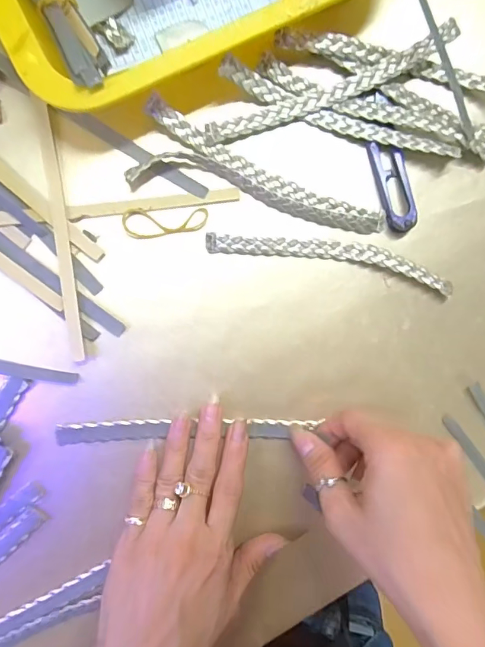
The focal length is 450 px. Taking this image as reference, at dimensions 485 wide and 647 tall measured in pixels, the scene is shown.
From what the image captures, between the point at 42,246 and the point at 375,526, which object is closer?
the point at 375,526

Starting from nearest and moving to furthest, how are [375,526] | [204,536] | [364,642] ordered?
1. [375,526]
2. [204,536]
3. [364,642]

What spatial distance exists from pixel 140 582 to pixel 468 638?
168 mm

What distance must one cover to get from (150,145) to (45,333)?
0.454 feet

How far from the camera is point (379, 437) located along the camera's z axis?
9.82 inches

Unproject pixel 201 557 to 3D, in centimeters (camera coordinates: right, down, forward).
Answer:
(-2.4, 13.5, 26.1)

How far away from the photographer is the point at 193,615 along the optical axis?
0.825ft

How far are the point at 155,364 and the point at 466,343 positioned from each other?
218mm

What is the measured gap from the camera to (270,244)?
29.9 centimetres

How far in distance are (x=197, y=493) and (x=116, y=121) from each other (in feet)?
0.842

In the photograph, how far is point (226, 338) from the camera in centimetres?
30.0

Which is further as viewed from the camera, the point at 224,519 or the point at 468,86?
the point at 468,86

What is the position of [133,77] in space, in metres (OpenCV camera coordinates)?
(-0.061, -0.137, 0.252)

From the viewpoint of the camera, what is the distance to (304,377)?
1.013 feet

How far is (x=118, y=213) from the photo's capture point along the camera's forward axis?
29.1cm

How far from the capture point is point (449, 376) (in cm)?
31.9

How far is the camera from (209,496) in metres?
0.279

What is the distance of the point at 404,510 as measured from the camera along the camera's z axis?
22.9cm

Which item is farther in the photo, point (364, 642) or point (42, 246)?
point (364, 642)

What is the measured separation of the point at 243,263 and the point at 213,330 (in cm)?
4.9

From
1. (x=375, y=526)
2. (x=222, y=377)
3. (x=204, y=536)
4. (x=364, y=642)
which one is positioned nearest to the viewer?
(x=375, y=526)

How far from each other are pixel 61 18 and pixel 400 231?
242 millimetres

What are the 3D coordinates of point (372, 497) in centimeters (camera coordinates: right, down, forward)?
(6.9, 9.2, 24.0)
